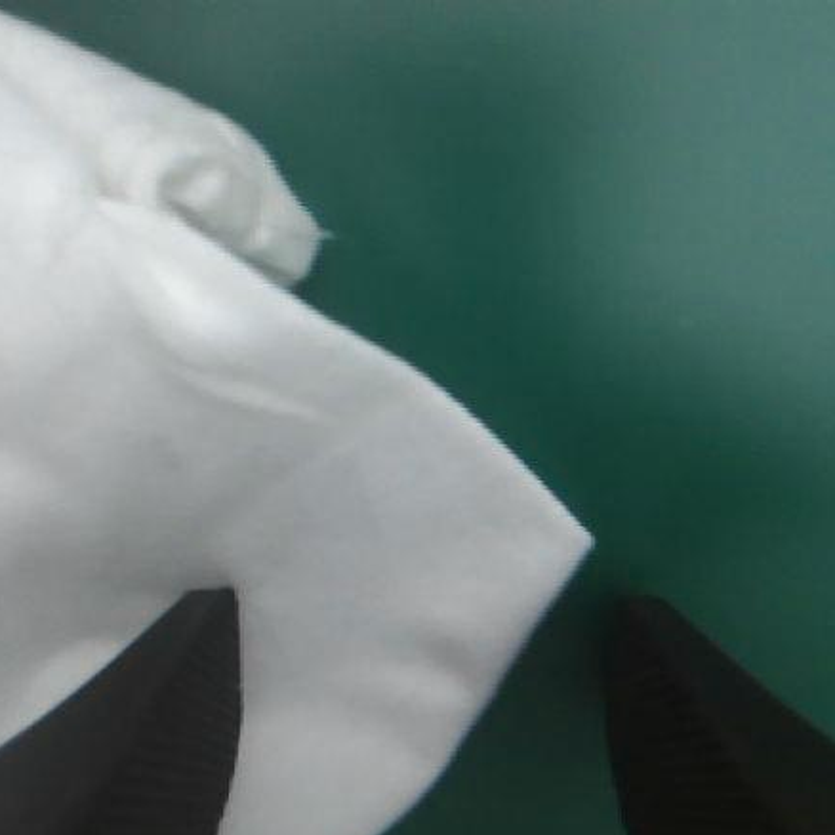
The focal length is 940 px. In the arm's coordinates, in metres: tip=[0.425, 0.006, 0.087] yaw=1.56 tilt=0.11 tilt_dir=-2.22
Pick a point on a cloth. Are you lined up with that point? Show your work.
Cloth: at (79, 414)
Spot straight below the gripper: (425, 646)
Offset right in the image ≈ -0.044 m
Offset up in the image ≈ 0.031 m
Image right, in the arm's axes = (cos(yaw), sin(yaw)) = (cos(1.56), sin(1.56)) = (0.011, 1.000)
Image up, in the arm's axes = (-sin(yaw), cos(yaw)) = (-1.000, 0.011)
Move = offset right × image right + offset up × image up = -0.044 × (0.011, 1.000) + 0.031 × (-1.000, 0.011) = (-0.031, -0.044) m
Target = tip + move = (0.425, 0.006) + (-0.031, -0.044) = (0.394, -0.038) m
Length of the move = √((-0.031)² + (-0.044)²) = 0.054 m
Lined up (within 0.02 m)? 0.054 ≥ 0.02, so no
